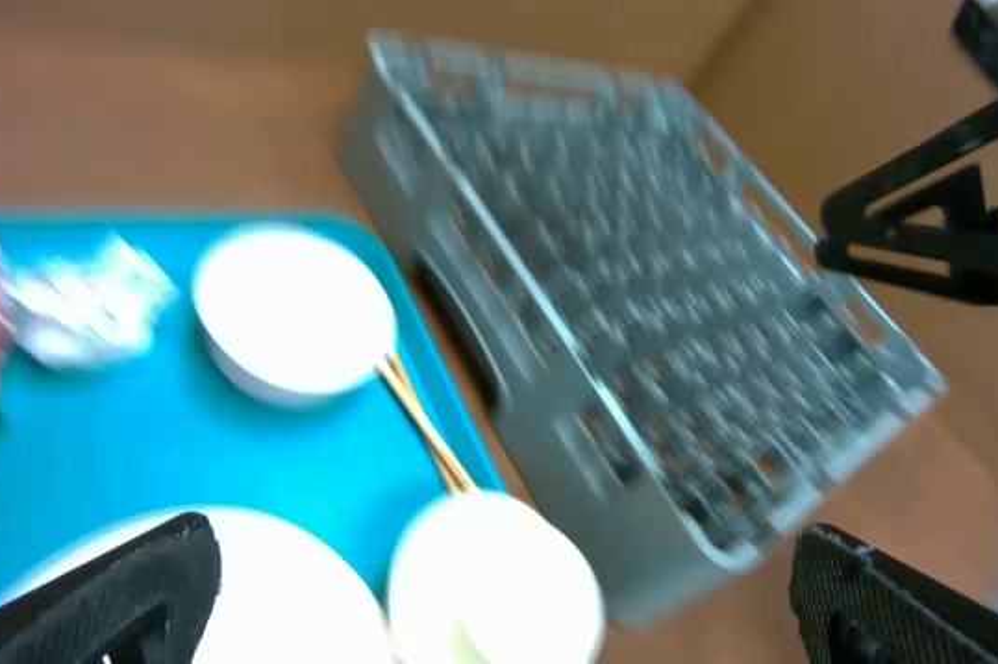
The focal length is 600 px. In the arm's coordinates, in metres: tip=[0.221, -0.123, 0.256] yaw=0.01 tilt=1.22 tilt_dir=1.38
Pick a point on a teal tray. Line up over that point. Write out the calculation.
Teal tray: pixel (132, 439)
Going straight down, the gripper lands: below the image
Gap right in the image ≈ -0.089 m
Gap up in the image ≈ 0.132 m
Image right, in the arm's axes = (cos(yaw), sin(yaw)) = (cos(0.01), sin(0.01)) = (1.000, 0.010)
Image up, in the arm's axes = (-sin(yaw), cos(yaw)) = (-0.010, 1.000)
Move = gap right · image right + gap up · image up = -0.089 · (1.000, 0.010) + 0.132 · (-0.010, 1.000) = (-0.090, 0.131) m
Goal = tip + move = (0.221, -0.123) + (-0.090, 0.131) = (0.131, 0.008) m
Length of the move = √((-0.090)² + 0.131²) = 0.159 m
Lined up to begin with (within 0.02 m)? 0.159 ≥ 0.02, so no
